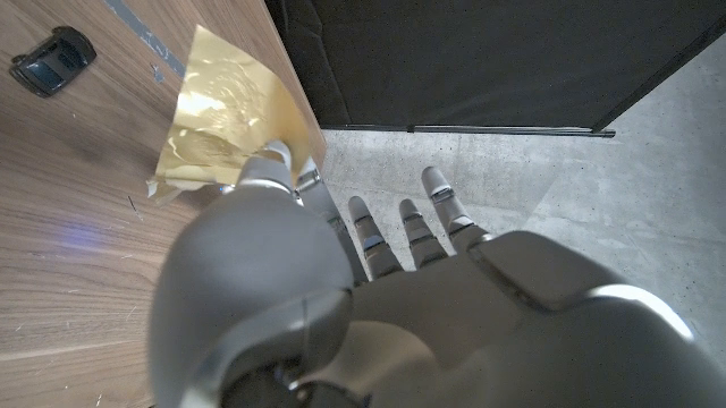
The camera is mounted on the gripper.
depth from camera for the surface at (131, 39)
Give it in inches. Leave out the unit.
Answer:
12.1
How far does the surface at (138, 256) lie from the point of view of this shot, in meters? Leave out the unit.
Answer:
0.352
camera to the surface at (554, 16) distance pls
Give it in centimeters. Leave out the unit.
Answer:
48.7
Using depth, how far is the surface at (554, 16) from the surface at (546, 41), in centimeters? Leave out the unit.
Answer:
5.4
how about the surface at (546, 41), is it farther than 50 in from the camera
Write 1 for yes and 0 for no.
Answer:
0
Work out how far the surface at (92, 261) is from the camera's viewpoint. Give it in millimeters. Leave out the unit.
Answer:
300
